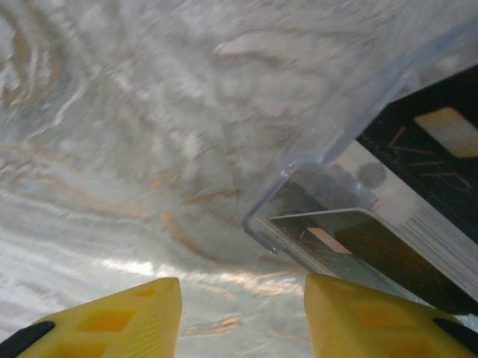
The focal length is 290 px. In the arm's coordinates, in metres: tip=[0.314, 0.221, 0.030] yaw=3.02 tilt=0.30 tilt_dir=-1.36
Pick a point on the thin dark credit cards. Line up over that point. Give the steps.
Thin dark credit cards: pixel (403, 261)
Spot straight below the gripper: (247, 268)
Gap right in the image ≈ 0.044 m
Gap up in the image ≈ 0.016 m
Image right, in the arm's axes = (cos(yaw), sin(yaw)) = (cos(3.02), sin(3.02)) = (-0.993, 0.121)
Image up, in the arm's axes = (-sin(yaw), cos(yaw)) = (-0.121, -0.993)
Move = gap right × image right + gap up × image up = 0.044 × (-0.993, 0.121) + 0.016 × (-0.121, -0.993) = (-0.046, -0.011) m
Goal = tip + move = (0.314, 0.221) + (-0.046, -0.011) = (0.268, 0.210) m
Length of the move = √((-0.046)² + (-0.011)²) = 0.047 m
Lined up already (within 0.02 m)? 0.047 ≥ 0.02, so no
